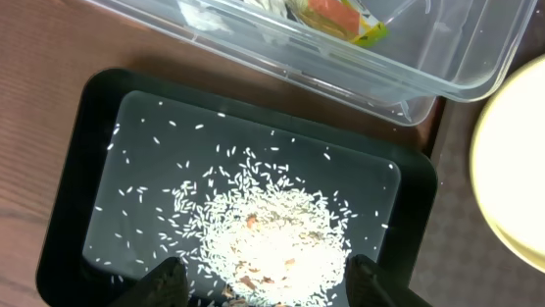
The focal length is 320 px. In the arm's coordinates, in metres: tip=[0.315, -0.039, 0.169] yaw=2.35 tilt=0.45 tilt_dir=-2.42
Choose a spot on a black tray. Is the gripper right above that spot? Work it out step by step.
Black tray: pixel (85, 180)
Where the gripper would land: (255, 198)
Gap right in the image ≈ -0.140 m
Gap up in the image ≈ 0.013 m
Image right, in the arm's axes = (cos(yaw), sin(yaw)) = (cos(2.35), sin(2.35)) = (-0.703, 0.711)
Image up, in the arm's axes = (-sin(yaw), cos(yaw)) = (-0.711, -0.703)
Move = gap right × image right + gap up × image up = -0.140 × (-0.703, 0.711) + 0.013 × (-0.711, -0.703) = (0.089, -0.109) m
New position = tip + move = (0.315, -0.039) + (0.089, -0.109) = (0.404, -0.148) m
Distance to move = √(0.089² + (-0.109)²) = 0.141 m
Lined up (within 0.02 m)? 0.141 ≥ 0.02, so no
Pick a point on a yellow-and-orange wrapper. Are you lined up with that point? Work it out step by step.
Yellow-and-orange wrapper: pixel (339, 8)
Where the gripper would land: (255, 198)
Gap right in the image ≈ 0.065 m
Gap up in the image ≈ 0.152 m
Image right, in the arm's axes = (cos(yaw), sin(yaw)) = (cos(2.35), sin(2.35)) = (-0.703, 0.711)
Image up, in the arm's axes = (-sin(yaw), cos(yaw)) = (-0.711, -0.703)
Move = gap right × image right + gap up × image up = 0.065 × (-0.703, 0.711) + 0.152 × (-0.711, -0.703) = (-0.154, -0.061) m
New position = tip + move = (0.315, -0.039) + (-0.154, -0.061) = (0.161, -0.100) m
Distance to move = √((-0.154)² + (-0.061)²) = 0.166 m
Lined up (within 0.02 m)? 0.166 ≥ 0.02, so no
